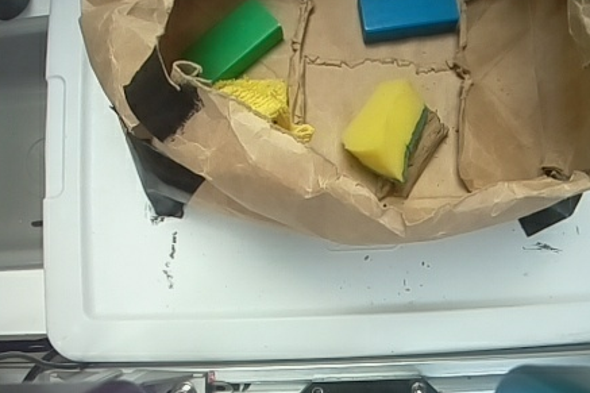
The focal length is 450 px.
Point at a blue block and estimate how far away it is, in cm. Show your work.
Pixel: (408, 11)
Endpoints: (360, 18), (458, 4)
Apparent span = √((458 − 360)² + (18 − 4)²) = 99 px
Physical span ≈ 6.3 cm
Distance = focal length × physical span / apparent span = 450 × 6.3 / 99 = 28.6 cm
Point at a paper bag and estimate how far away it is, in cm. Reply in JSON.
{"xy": [235, 178], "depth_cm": 17.8}
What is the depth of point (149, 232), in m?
0.290
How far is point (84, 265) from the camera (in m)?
0.291
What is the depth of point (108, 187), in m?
0.293
